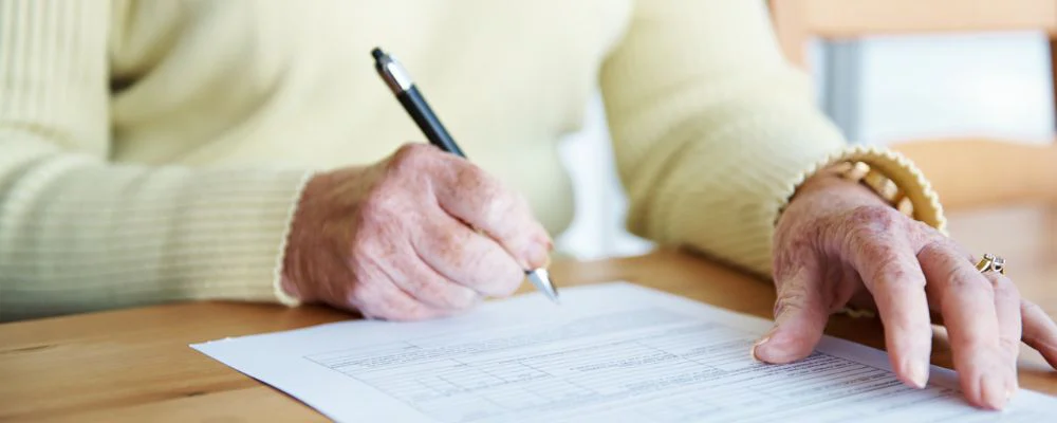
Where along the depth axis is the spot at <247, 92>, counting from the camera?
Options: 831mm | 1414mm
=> 831mm
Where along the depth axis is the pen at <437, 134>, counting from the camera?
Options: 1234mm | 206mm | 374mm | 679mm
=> 679mm
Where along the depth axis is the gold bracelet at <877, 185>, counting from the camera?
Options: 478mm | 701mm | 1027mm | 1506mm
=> 701mm
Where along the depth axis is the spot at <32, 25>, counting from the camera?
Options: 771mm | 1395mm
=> 771mm
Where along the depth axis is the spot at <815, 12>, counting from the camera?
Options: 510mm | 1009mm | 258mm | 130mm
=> 1009mm
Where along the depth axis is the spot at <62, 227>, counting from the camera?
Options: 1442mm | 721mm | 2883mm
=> 721mm
